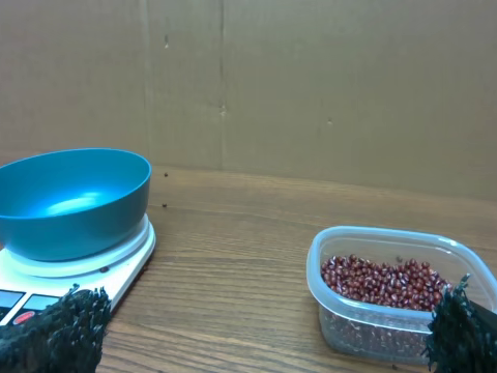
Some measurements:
Question: Reading the camera's view from left to right, is the gripper reached before the beans at (385, 280)?
Answer: Yes

Question: Does a rightward nudge carry the bowl at (60, 202) toward the centre or away from the centre of the image?
Answer: Toward the centre

